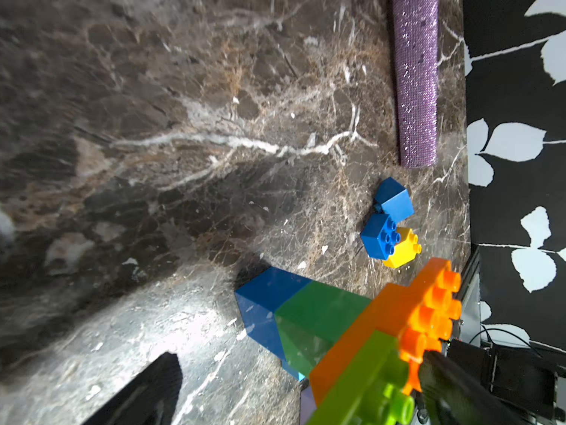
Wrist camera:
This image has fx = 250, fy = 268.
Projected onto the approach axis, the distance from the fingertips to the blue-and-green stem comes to 3cm.
